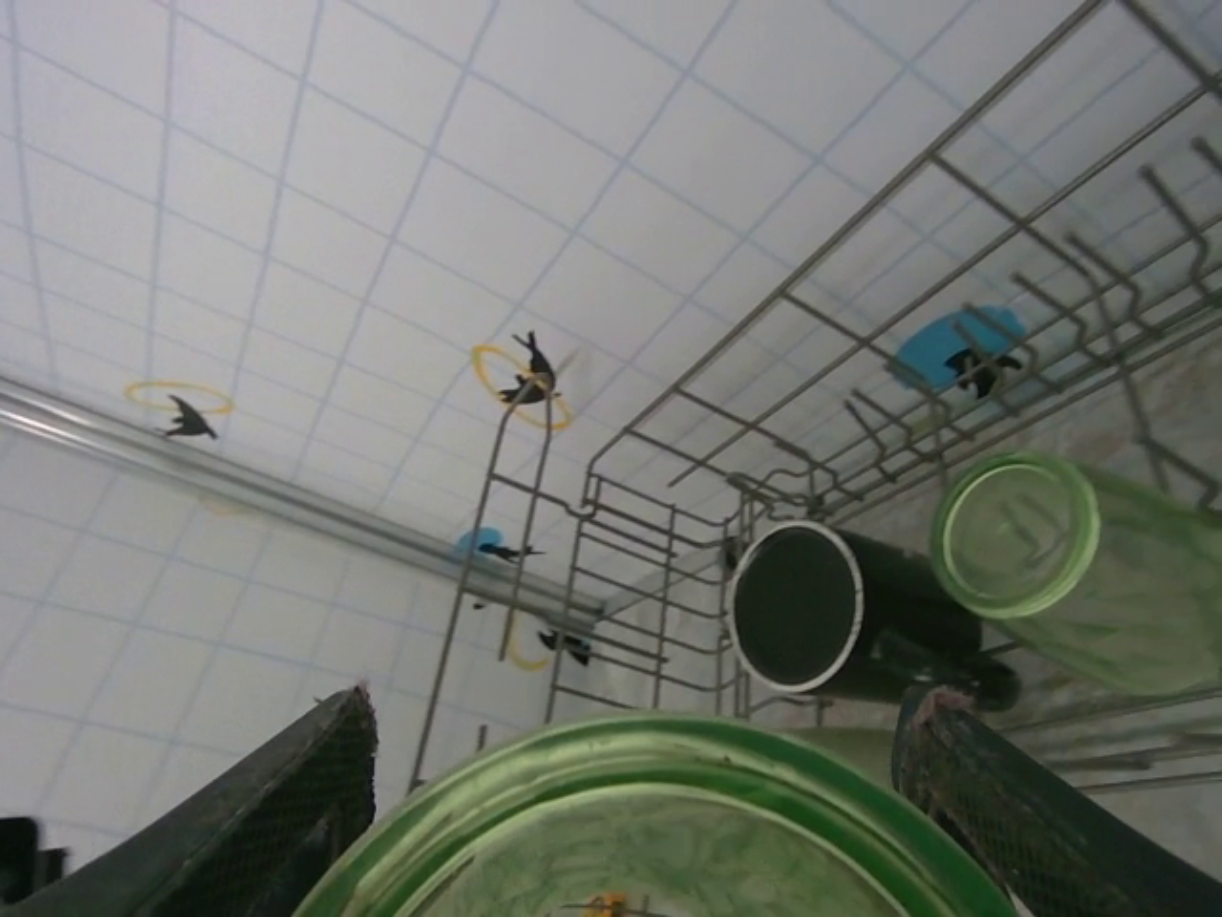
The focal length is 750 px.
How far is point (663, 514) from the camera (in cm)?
72.0
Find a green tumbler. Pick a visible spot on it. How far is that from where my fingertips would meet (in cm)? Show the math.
Where the fingertips would meet: at (634, 732), depth ≈ 9.5 cm
Green tumbler: at (1089, 564), depth ≈ 24.5 cm
Ahead = object depth − fingertip depth = 24.5 − 9.5 = 15.0 cm
Right of the fingertips ≈ 15.4 cm
Down from the fingertips ≈ 0.0 cm
Straight-line distance = √(ahead² + right² + down²) = √(15.0² + 15.4² + 0.0²) = 21.5 cm
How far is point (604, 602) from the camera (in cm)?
90.4
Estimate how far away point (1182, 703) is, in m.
0.307
